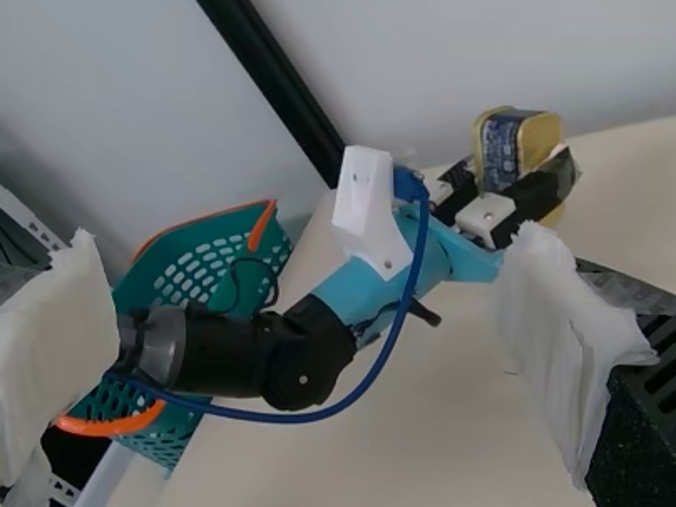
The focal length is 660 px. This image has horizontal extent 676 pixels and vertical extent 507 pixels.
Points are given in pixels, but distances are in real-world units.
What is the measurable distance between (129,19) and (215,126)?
0.644 ft

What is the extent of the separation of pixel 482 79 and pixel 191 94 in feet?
1.49

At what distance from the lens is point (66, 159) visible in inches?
51.13

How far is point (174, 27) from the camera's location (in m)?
0.93

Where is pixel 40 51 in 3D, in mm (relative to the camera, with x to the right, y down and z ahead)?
(-483, -329, 1080)

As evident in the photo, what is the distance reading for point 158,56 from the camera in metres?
0.98

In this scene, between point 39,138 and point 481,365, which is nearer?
point 481,365

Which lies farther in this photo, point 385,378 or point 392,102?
point 392,102

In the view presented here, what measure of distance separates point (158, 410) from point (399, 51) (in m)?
0.52

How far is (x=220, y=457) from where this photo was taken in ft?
2.30

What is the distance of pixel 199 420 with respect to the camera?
0.78 m

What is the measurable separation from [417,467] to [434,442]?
0.085 feet

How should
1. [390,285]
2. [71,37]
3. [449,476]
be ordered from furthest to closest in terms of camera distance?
[71,37]
[449,476]
[390,285]

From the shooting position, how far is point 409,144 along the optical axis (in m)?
0.93

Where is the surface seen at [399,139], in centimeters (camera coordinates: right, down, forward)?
(8.6, -15.8, 92.6)

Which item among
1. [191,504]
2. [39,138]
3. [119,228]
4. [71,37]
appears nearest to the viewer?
[191,504]

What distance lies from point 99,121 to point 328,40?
51.1 cm

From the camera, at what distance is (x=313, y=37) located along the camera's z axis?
33.67 inches

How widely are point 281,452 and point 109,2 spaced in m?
0.68

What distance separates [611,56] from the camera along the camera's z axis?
71.6cm

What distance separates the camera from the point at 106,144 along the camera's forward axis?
3.954ft

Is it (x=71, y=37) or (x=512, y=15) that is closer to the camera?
(x=512, y=15)

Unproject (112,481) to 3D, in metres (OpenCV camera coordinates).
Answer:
(-0.388, 0.393, 1.120)
